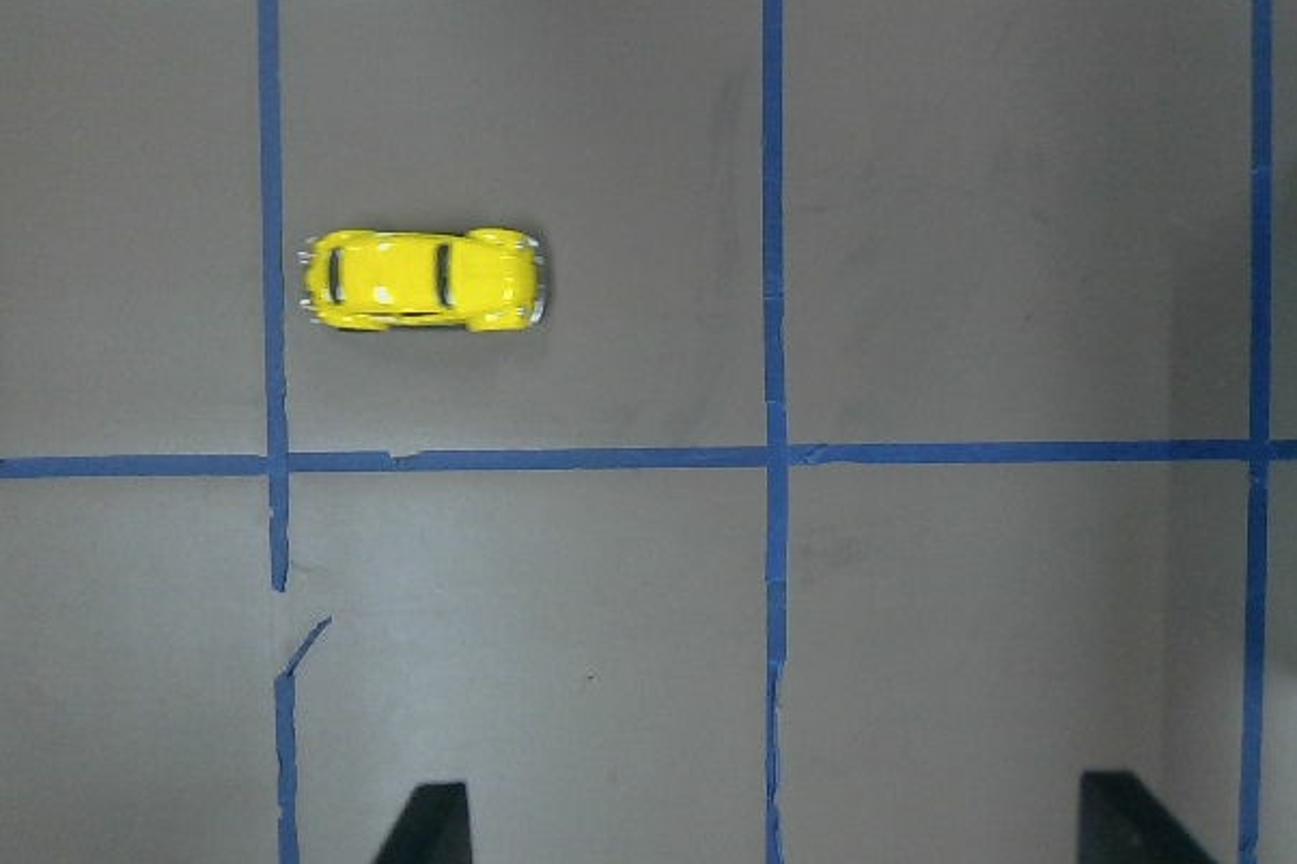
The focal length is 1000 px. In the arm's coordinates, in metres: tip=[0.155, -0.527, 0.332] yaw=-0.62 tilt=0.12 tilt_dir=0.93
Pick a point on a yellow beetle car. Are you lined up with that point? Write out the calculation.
Yellow beetle car: pixel (371, 281)
Spot straight below the gripper: (720, 563)
Gap right in the image ≈ -0.160 m
Gap up in the image ≈ 0.138 m
Image right, in the arm's axes = (cos(yaw), sin(yaw)) = (cos(-0.62), sin(-0.62)) = (0.814, -0.581)
Image up, in the arm's axes = (-sin(yaw), cos(yaw)) = (0.581, 0.814)
Move = gap right × image right + gap up × image up = -0.160 × (0.814, -0.581) + 0.138 × (0.581, 0.814) = (-0.050, 0.205) m
New position = tip + move = (0.155, -0.527) + (-0.050, 0.205) = (0.105, -0.322) m
Distance to move = √((-0.050)² + 0.205²) = 0.211 m
Lined up (within 0.02 m)? 0.211 ≥ 0.02, so no
